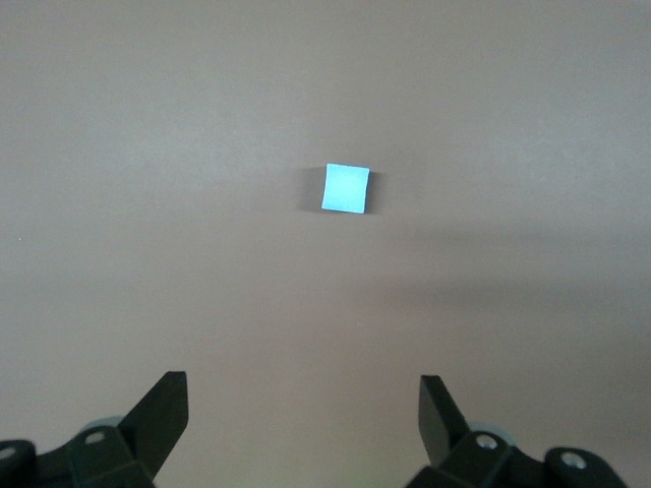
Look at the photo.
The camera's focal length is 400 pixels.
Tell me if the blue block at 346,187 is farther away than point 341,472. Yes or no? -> no
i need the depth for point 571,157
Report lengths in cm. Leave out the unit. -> 57.9
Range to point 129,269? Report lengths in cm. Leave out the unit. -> 62.0
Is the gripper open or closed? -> Open
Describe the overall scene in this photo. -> A small light blue square object, likely a block, sits alone on a plain greyish-beige surface, with soft shadows on either side of it. Two black gripper fingers reach in from the bottom left and bottom right corners. Nothing else is on the surface.
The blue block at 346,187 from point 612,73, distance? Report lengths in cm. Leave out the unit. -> 41.9
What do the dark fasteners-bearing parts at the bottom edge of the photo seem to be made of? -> Black plastic or dark-coated metal
